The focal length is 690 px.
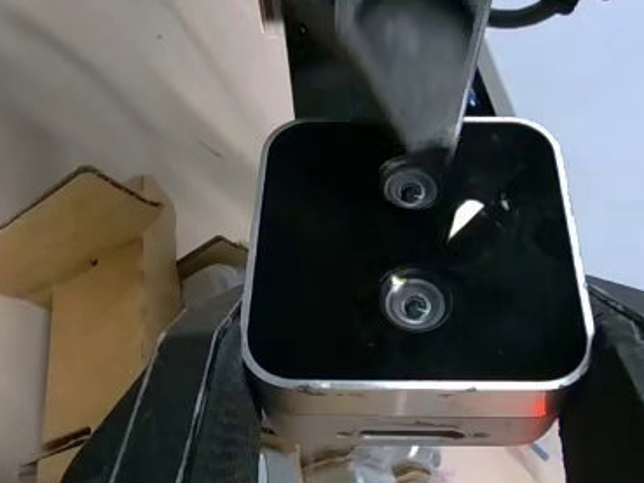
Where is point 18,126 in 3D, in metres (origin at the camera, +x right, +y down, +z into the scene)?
(-0.084, -0.032, 0.193)

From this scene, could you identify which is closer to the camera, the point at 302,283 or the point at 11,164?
the point at 302,283

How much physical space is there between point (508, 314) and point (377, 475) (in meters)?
0.14

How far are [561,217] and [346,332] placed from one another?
0.102 ft

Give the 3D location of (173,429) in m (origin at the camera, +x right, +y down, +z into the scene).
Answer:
(-0.014, 0.018, 0.067)

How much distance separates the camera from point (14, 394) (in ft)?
0.50

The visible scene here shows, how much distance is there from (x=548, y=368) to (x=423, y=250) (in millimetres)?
21

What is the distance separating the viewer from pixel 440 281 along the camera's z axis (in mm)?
84

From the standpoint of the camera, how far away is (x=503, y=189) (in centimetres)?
9.0

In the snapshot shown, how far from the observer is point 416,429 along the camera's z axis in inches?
3.59

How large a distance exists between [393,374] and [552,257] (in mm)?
25

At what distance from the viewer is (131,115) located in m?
0.24

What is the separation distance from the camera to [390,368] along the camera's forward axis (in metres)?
0.08

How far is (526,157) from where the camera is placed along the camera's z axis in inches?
3.63

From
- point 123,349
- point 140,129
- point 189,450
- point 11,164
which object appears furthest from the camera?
point 140,129

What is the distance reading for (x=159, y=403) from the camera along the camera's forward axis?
0.07 m

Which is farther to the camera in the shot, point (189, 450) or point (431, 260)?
point (431, 260)

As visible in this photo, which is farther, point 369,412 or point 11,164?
point 11,164

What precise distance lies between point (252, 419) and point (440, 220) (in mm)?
34

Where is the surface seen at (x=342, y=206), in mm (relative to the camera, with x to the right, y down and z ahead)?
(3, -4, 91)

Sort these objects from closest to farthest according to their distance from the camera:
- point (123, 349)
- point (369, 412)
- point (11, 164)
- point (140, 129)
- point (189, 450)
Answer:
point (189, 450) → point (369, 412) → point (123, 349) → point (11, 164) → point (140, 129)

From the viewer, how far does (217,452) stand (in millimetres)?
68
